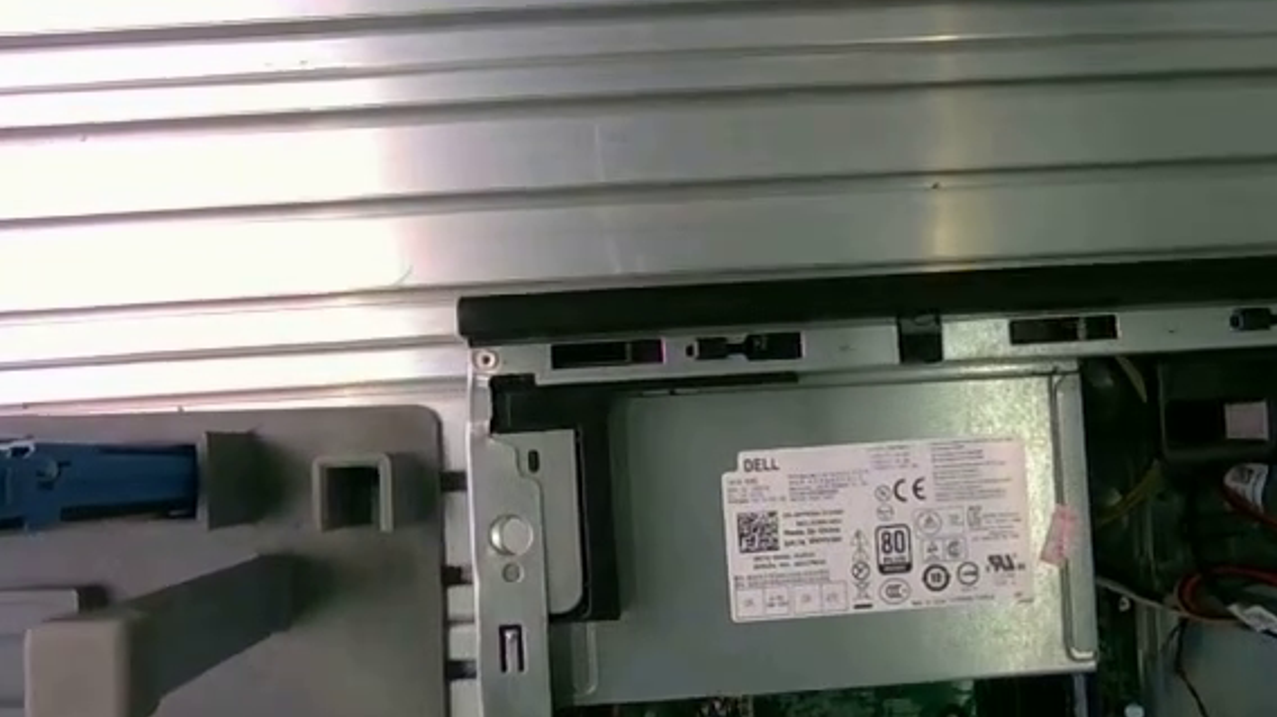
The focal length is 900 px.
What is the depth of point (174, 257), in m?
0.380
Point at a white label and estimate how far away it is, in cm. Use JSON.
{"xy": [911, 524], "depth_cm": 22.3}
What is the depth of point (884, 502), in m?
0.223
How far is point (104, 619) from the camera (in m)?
0.234
